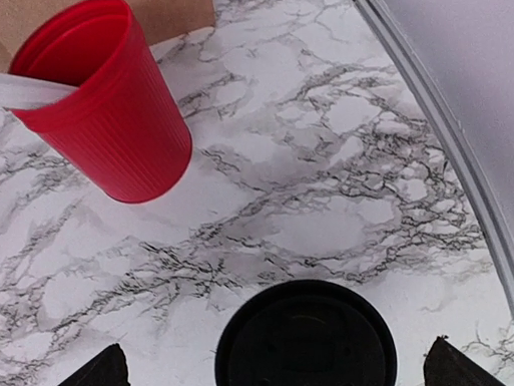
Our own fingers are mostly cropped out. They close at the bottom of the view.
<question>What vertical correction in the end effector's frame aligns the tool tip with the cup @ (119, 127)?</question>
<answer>For the arm to point straight at the cup @ (119, 127), its up/down shift in the end effector's frame is 3.5 cm up.</answer>
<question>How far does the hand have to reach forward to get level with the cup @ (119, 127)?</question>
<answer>Still 15.0 cm.</answer>
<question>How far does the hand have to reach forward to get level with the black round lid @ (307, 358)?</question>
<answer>Still 3.5 cm.</answer>
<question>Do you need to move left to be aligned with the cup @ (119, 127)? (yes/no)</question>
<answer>yes</answer>
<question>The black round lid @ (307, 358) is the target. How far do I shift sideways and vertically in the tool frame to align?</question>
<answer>The gripper should go 1.4 cm right and 4.1 cm down.</answer>
